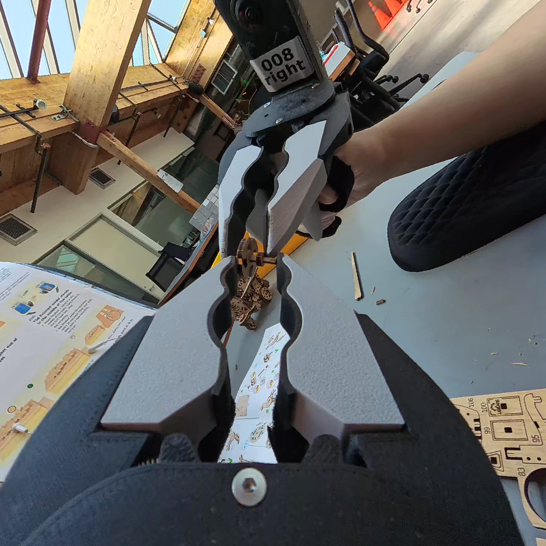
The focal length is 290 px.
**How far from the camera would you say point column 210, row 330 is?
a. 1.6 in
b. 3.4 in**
b

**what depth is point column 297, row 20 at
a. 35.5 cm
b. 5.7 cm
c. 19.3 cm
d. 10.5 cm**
c

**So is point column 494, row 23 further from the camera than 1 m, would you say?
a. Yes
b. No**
a

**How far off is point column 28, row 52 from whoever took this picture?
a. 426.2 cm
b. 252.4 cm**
a

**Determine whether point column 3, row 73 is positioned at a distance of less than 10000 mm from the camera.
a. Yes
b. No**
a

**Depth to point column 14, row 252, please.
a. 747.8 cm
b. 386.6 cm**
b

